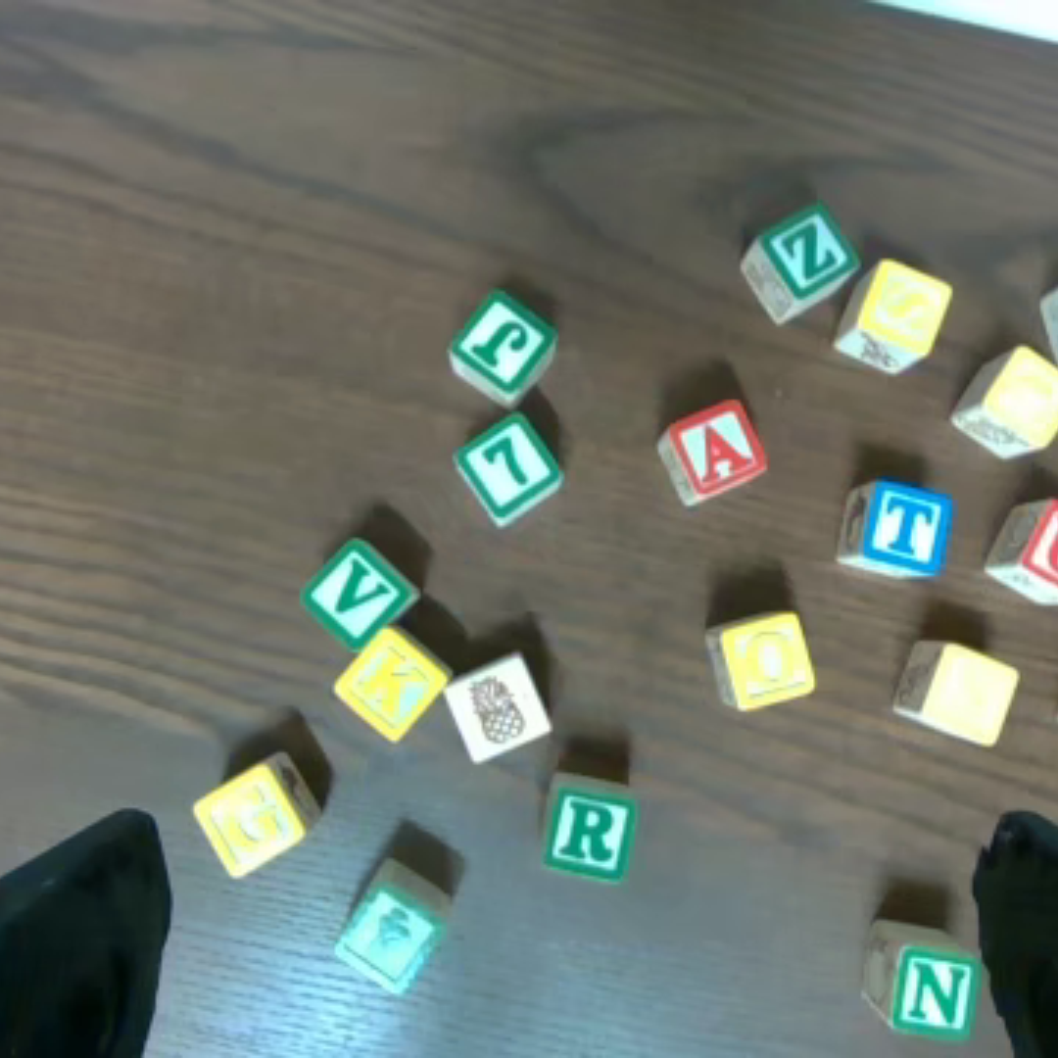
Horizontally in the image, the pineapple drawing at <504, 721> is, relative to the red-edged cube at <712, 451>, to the left.
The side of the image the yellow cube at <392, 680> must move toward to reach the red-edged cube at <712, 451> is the right.
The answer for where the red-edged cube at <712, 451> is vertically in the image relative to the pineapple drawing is up.
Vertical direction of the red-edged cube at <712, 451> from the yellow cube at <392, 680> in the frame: up
